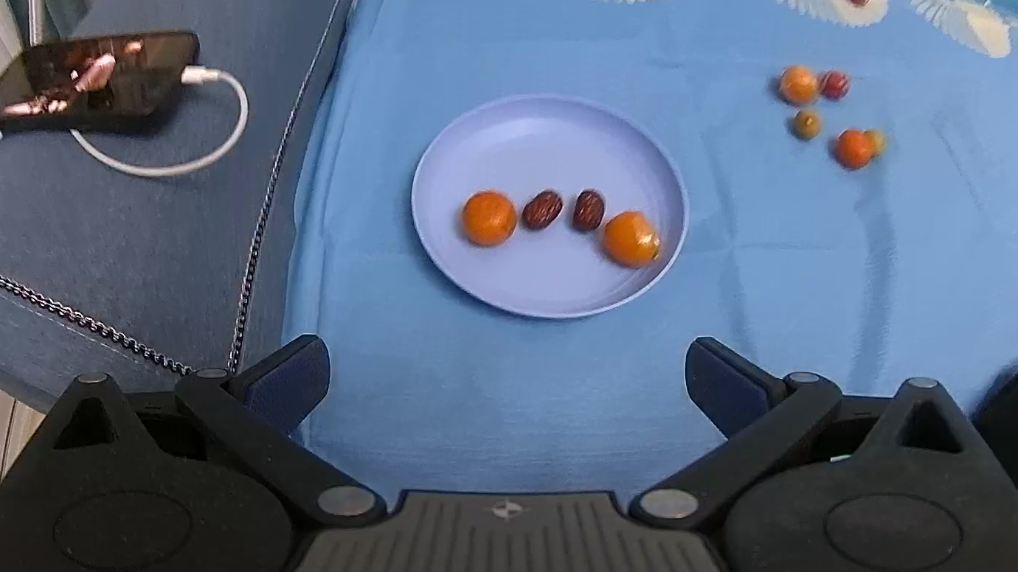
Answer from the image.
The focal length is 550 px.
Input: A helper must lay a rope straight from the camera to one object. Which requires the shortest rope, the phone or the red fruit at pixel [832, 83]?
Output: the phone
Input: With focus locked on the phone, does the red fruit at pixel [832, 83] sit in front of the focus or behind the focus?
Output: behind the focus
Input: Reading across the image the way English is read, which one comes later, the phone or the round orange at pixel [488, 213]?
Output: the round orange
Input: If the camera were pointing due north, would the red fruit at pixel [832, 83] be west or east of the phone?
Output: east
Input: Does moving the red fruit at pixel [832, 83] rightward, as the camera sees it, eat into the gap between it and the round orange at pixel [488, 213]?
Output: no
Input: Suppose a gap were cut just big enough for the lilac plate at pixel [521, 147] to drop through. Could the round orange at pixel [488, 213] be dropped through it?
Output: yes
